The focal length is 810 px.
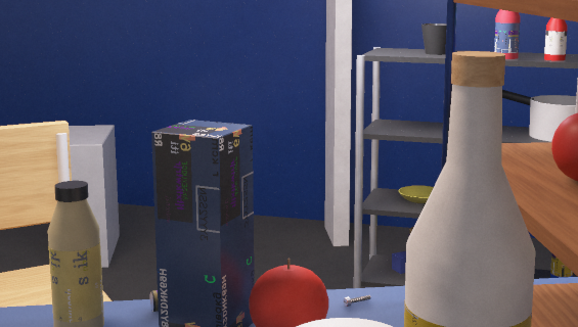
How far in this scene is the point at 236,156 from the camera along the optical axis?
0.749m

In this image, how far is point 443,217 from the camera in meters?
0.454

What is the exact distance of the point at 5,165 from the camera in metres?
2.118

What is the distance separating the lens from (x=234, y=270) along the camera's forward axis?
0.767 meters

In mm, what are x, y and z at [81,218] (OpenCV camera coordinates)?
(-194, 51, 776)

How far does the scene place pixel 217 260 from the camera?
74.1 centimetres

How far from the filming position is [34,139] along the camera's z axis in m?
2.137

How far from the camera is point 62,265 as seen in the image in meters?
0.777

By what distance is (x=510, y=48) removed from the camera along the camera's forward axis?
6.458ft

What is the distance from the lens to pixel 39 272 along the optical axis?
7.170ft
